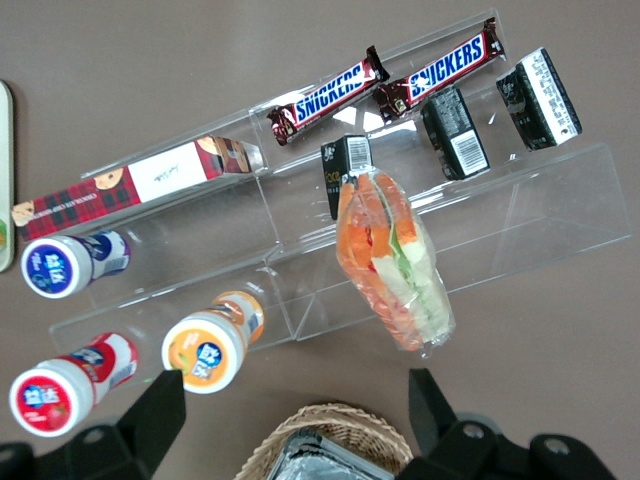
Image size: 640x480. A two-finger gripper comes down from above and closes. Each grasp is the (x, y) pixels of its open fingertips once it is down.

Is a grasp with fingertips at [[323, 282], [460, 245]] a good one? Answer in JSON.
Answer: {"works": true}

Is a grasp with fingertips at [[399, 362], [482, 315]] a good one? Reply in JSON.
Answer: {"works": false, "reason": "slips"}

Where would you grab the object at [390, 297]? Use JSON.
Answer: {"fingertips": [[333, 282], [443, 222]]}

